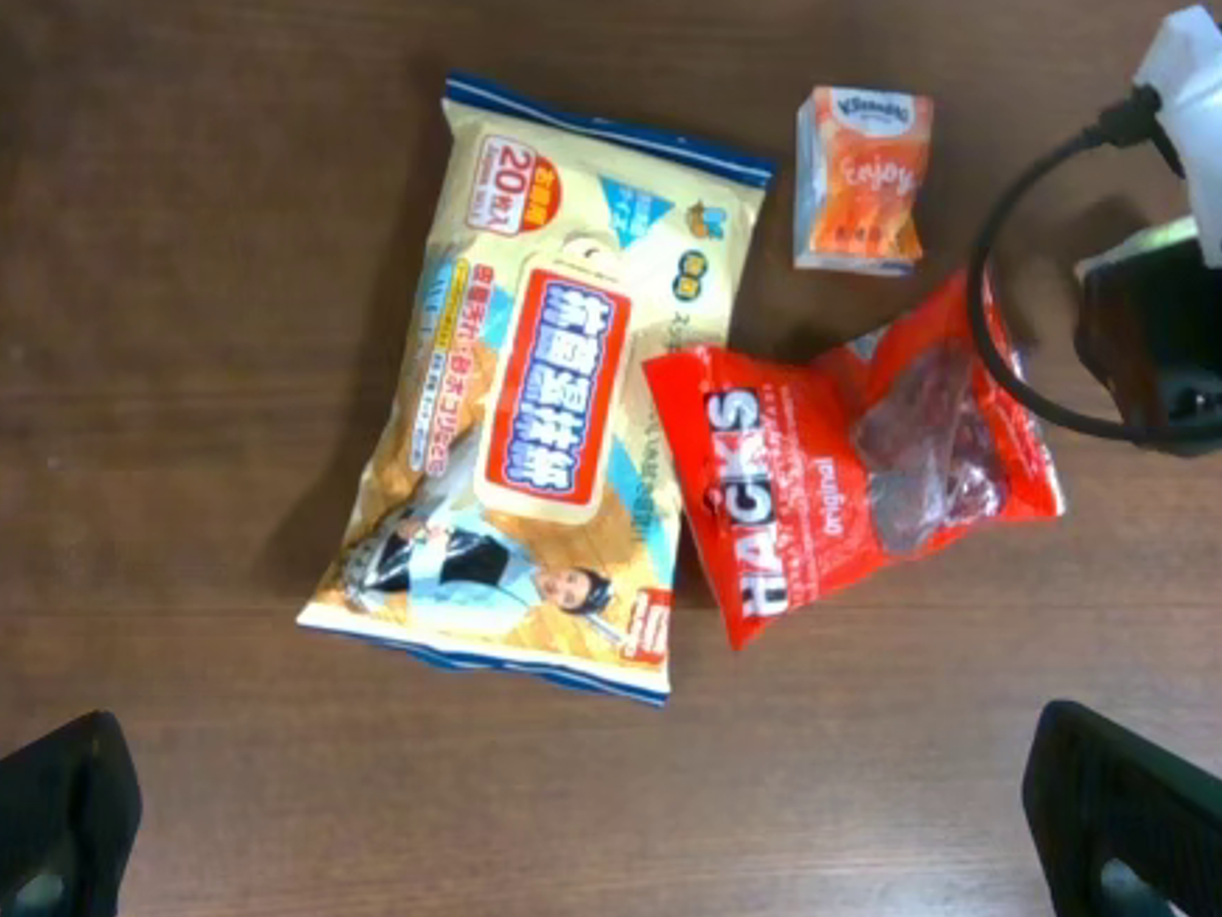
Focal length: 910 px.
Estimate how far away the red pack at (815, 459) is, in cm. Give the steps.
Actual size ≈ 13.3 cm
Edge pixels: (686, 507), (1001, 391)
Size in pixels = sqrt((1001 - 686)^2 + (507 - 391)^2) = 336 px
Distance = focal length * actual size / size in pixels = 910 * 13.3 / 336 = 36.0 cm
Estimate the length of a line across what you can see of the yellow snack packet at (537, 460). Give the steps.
Actual size ≈ 21.8 cm
Edge pixels: (480, 667), (630, 127)
Size in pixels = sqrt((630 - 480)^2 + (667 - 127)^2) = 560 px
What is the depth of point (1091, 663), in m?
0.385
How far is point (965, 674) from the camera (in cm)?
37.7
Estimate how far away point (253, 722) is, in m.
0.338
